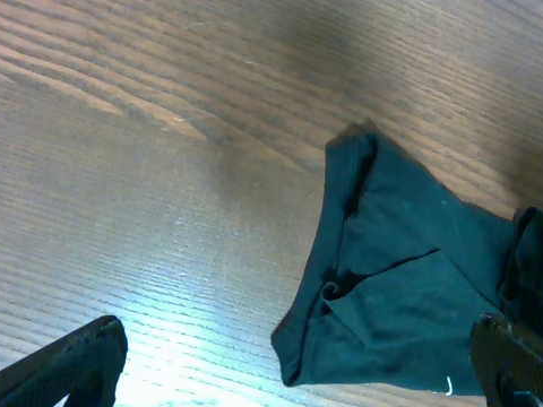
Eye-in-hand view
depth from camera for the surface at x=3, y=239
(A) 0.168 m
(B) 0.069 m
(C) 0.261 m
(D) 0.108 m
C
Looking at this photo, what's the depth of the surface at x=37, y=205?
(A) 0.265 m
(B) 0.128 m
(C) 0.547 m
A
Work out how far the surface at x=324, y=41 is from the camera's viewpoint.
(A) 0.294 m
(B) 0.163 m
A
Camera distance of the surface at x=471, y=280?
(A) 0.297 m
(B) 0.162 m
A
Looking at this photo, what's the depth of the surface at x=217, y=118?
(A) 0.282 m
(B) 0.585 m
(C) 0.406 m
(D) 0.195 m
A
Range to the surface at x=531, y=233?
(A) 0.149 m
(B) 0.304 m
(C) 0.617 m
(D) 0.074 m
B
